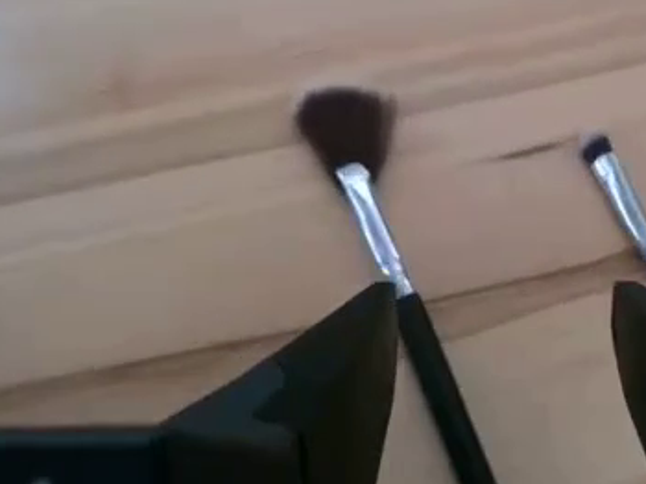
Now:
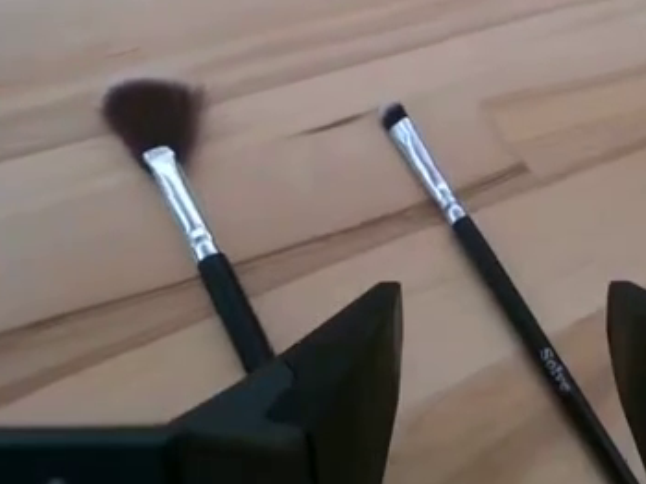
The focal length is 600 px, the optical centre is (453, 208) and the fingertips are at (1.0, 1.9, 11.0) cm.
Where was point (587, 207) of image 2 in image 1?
out of view
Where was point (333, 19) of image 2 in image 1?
[529, 28]
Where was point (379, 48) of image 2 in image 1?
[579, 65]
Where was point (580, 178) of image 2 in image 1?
out of view
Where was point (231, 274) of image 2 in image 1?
[425, 314]
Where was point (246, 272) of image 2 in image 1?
[438, 312]
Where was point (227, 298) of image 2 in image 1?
[420, 342]
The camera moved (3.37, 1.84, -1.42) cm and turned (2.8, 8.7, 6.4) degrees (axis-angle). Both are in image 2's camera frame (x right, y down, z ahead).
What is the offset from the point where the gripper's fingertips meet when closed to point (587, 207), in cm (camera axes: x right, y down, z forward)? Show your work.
In image 1: out of view, so can't triangulate
Estimated depth ~ 19.4 cm
Right of the camera = (x - centre x) * depth / focal length = (587 - 453) * 19.4 / 600 = 4.3 cm
Down from the camera = (y - centre y) * depth / focal length = (207 - 208) * 19.4 / 600 = 0.0 cm
Offset = (right, down, depth) - fingertips = (4.3, 0.0, 19.4) - (1.0, 1.9, 11.0) = (3.3, -1.9, 8.4) cm
Would the fingertips close on that exact spot? no
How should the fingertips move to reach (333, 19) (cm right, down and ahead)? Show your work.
In image 1: (529, 28)
Lens distortion: small
Corrected for the turn = (529, 28) rotated by (-2.8, -8.7, -6.4) degrees = (419, 58)
Shift in x = 419 - 333 = 86 px
Pixels from centre = 419 - 453 = -34 px
Depth = (focal length * move right - pixels from centre * move ahead) / shift = (600 * 3.37 - (-34) * (-1.42)) / 86 = (2022 - 48.28) / 86 = 1973.72 / 86 = 23.0 cm
Right of the camera = (x - centre x) * depth / focal length = (333 - 453) * 23.0 / 600 = -4.6 cm
Down from the camera = (y - centre y) * depth / focal length = (19 - 208) * 23.0 / 600 = -7.2 cm
Offset = (right, down, depth) - fingertips = (-4.6, -7.2, 23.0) - (1.0, 1.9, 11.0) = (-5.6, -9.1, 12.0) cm
Would the fingertips close on that exact spot? no
